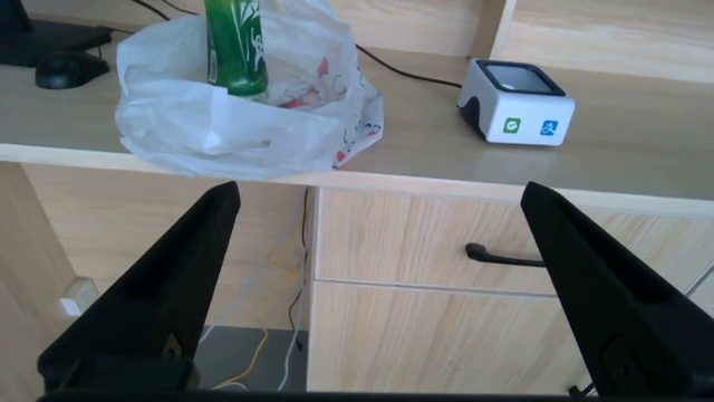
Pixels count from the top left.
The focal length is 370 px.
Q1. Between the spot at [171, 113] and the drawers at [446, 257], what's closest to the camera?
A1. spot at [171, 113]

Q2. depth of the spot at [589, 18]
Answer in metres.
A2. 0.646

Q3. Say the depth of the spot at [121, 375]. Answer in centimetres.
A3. 6.3

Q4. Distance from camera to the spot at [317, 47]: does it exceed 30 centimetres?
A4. Yes

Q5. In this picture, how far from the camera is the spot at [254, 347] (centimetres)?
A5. 105.4

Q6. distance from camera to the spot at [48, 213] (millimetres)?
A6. 887

